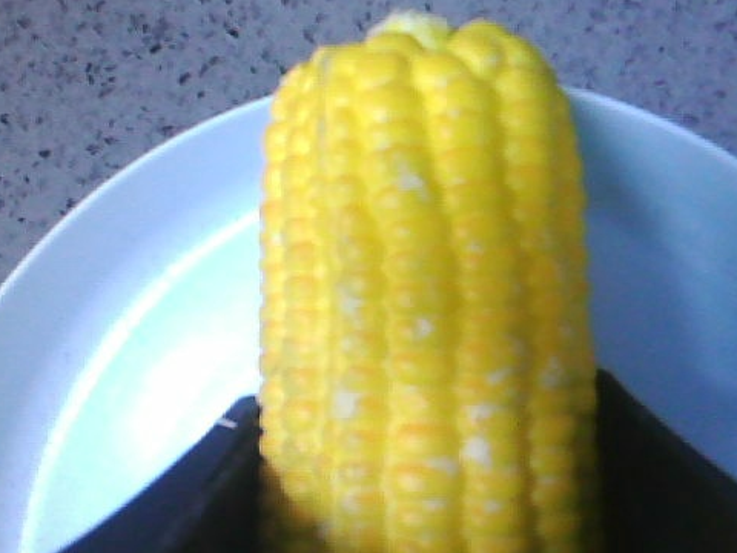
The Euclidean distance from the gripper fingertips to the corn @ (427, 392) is 0.03 metres.
